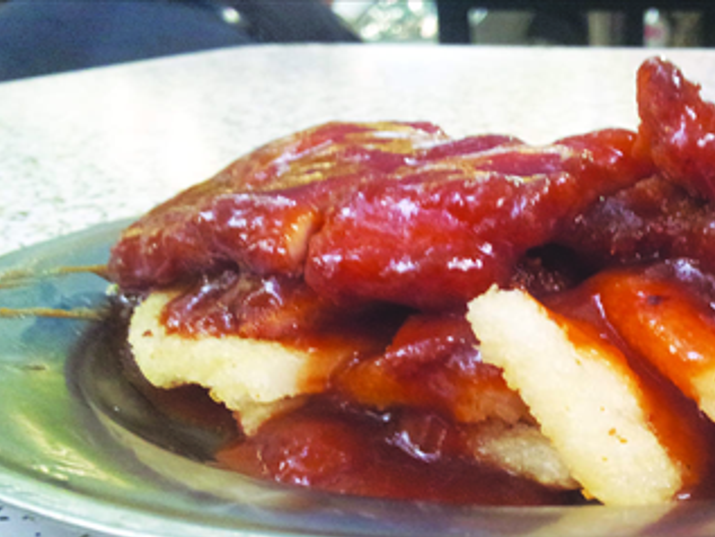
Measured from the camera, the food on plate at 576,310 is 24 centimeters away.
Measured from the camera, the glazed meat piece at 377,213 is 25 centimeters away.
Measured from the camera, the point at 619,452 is 23 centimeters away.
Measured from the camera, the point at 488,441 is 24 centimeters away.
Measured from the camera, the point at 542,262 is 26 centimeters away.
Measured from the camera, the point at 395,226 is 25 centimeters away.
